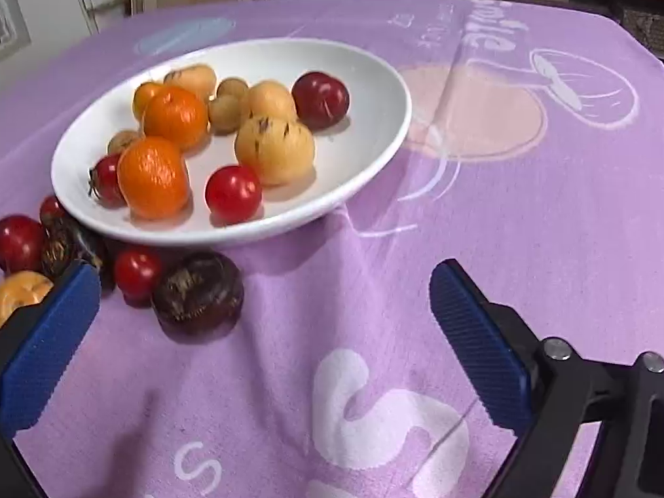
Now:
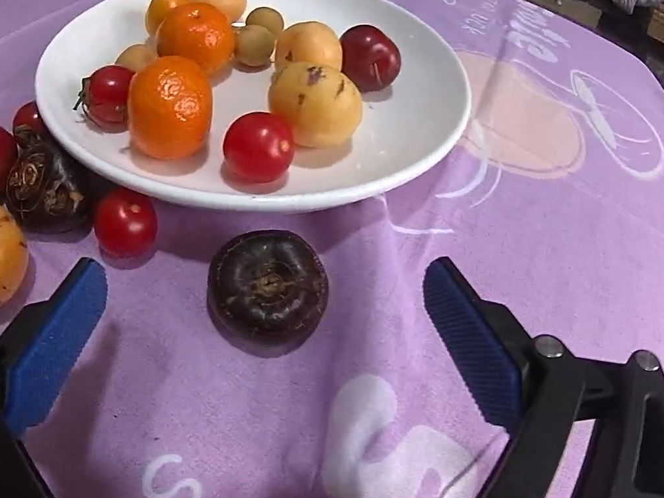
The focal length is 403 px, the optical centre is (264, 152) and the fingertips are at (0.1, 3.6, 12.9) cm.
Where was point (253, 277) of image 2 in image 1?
[239, 291]
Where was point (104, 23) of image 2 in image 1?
[101, 119]
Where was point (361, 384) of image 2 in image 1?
[334, 358]
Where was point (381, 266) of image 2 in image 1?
[344, 264]
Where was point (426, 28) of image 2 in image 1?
[371, 57]
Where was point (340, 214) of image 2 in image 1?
[310, 232]
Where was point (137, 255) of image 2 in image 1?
[151, 294]
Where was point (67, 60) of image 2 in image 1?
[75, 155]
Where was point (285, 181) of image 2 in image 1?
[261, 215]
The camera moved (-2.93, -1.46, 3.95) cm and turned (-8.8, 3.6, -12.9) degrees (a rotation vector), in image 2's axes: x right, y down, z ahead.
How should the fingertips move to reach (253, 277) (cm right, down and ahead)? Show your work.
In image 1: (239, 291)
Lens distortion: small
Corrected for the turn = (239, 291) rotated by (8.8, -3.6, 12.9) degrees = (192, 215)
Shift in y = 215 - 277 = -62 px
Pixels from centre = 215 - 152 = 63 px
Depth = (focal length × move down - pixels from centre × move ahead) / shift = (403 × (-1.46) - 63 × 3.95) / (-62) = (-588.38 - 248.85) / (-62) = -837.23 / (-62) = 13.5 cm
Right of the camera ≈ -0.4 cm
Down from the camera ≈ 4.4 cm
From the fingertips = (right, down, depth) - fingertips = (-0.4, 4.4, 13.5) - (0.1, 3.6, 12.9) = (-0.5, 0.8, 0.6) cm
Would the fingertips close on that exact spot? yes
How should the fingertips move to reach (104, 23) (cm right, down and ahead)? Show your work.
In image 1: (101, 119)
Lens distortion: too large to triangulate
Depth ≈ 26.8 cm
Right of the camera ≈ -11.7 cm
Down from the camera ≈ -9.4 cm
From the fingertips = (right, down, depth) - fingertips = (-11.7, -9.4, 26.8) - (0.1, 3.6, 12.9) = (-11.8, -13.0, 13.9) cm
Would the fingertips close on that exact spot? no
